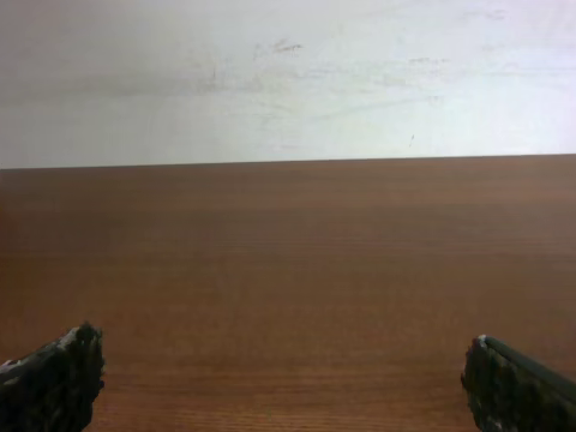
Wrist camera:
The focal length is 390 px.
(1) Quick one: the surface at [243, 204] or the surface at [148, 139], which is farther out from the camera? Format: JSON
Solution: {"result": "surface at [148, 139]"}
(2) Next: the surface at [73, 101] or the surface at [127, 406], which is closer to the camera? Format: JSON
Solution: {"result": "surface at [127, 406]"}
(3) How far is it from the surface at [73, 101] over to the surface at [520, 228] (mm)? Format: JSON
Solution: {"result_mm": 646}
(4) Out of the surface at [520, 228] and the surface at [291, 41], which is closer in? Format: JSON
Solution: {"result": "surface at [520, 228]"}
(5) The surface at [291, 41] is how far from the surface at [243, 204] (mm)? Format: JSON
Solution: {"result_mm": 236}
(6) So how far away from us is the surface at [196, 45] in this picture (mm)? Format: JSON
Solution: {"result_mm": 548}
